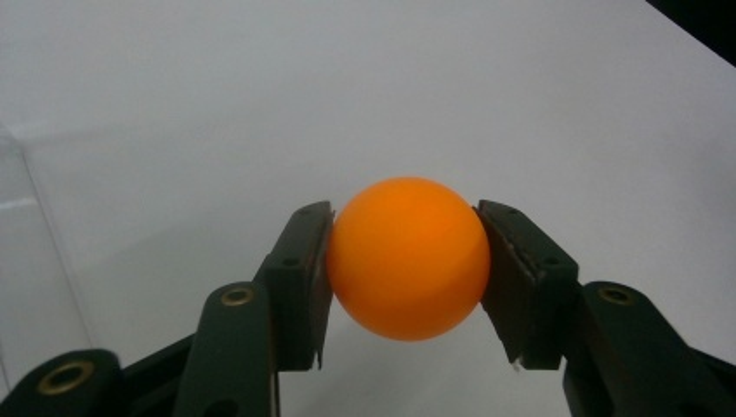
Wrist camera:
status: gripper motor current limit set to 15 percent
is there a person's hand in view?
No, there's no hand in view.
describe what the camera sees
Two dark gripper fingers hold an orange ball above a plain, light grey surface, with a clear, see-through edge at the left.
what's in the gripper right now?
An orange ball.
Does point (709, 70) or point (512, 247) sit farther from the camera?
Point (709, 70) is deeper.
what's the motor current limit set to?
The gripper motor current limit is set to 15 percent.
